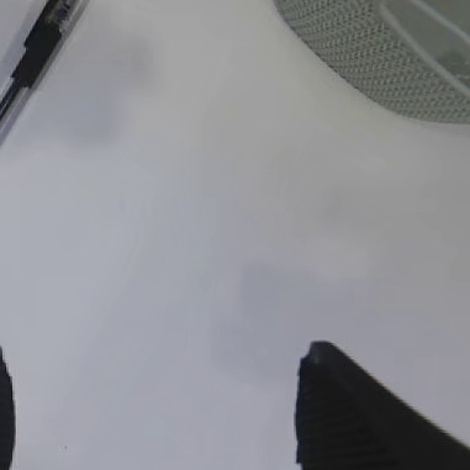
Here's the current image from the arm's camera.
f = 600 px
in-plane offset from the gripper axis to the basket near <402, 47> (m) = 0.11 to the right, then 0.04 up
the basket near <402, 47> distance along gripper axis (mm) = 170
